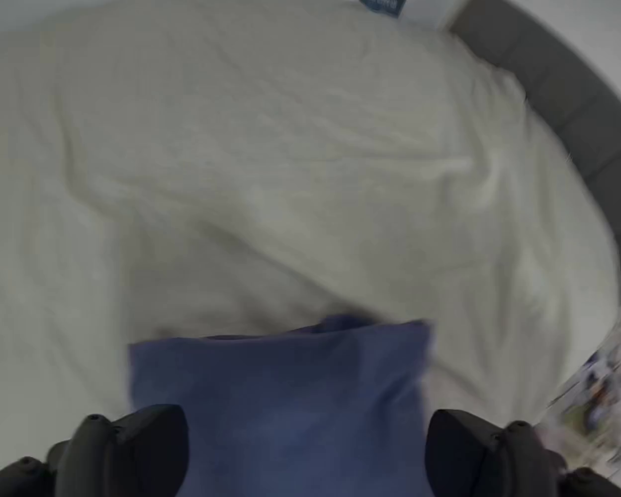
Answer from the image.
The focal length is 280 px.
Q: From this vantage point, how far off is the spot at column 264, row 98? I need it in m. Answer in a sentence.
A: Relative to the camera, the spot at column 264, row 98 sits at a depth of 0.328 metres.
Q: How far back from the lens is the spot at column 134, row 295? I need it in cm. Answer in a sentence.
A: The spot at column 134, row 295 has a depth from the camera of 19.1 centimetres.
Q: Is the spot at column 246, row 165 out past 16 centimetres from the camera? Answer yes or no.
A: Yes.
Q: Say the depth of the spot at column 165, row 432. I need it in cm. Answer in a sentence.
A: Relative to the camera, the spot at column 165, row 432 sits at a depth of 7.3 centimetres.
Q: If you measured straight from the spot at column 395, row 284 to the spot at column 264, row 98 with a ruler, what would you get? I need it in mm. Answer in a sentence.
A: The straight-line distance between the spot at column 395, row 284 and the spot at column 264, row 98 is 274 millimetres.
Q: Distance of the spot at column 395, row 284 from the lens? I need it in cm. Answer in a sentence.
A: Relative to the camera, the spot at column 395, row 284 sits at a depth of 26.5 centimetres.
